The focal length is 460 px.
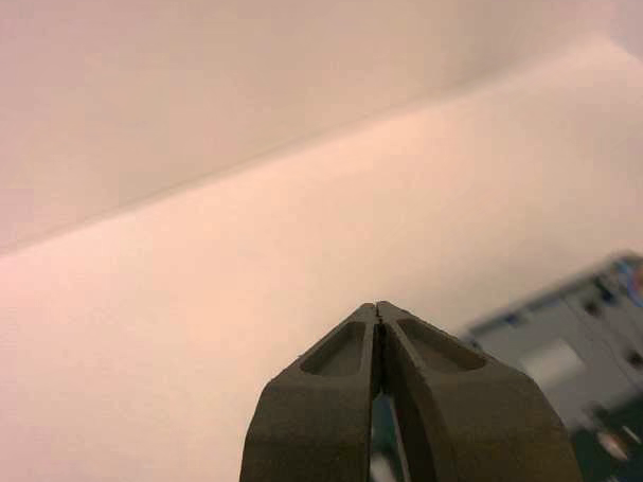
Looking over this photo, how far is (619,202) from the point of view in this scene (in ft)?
1.933

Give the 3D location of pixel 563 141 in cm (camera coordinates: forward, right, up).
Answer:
(66.6, 36.2, 14.9)

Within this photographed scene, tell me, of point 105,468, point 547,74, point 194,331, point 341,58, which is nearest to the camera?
point 105,468

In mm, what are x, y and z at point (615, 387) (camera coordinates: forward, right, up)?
(369, 248, -123)

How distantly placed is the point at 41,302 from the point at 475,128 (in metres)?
0.643

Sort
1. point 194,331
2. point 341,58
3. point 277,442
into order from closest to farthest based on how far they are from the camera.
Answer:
point 277,442 < point 194,331 < point 341,58

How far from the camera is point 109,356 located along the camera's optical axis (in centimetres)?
52.8

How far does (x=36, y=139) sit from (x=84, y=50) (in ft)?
0.400

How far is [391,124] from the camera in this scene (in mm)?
718

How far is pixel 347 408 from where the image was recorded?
0.250ft

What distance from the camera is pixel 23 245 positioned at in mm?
626

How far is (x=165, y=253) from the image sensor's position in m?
0.607

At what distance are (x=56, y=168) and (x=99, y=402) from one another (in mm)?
278

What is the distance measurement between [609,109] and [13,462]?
2.967 ft

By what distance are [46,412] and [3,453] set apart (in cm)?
4.9

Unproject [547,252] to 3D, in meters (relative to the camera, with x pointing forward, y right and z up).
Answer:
(0.554, 0.281, -0.014)

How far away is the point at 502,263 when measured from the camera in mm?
551

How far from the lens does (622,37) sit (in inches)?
30.88

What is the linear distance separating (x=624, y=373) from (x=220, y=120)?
0.526 m

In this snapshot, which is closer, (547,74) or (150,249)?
(150,249)

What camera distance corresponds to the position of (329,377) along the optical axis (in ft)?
0.286

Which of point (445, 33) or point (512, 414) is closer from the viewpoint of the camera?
point (512, 414)

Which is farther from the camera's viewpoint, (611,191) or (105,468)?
(611,191)
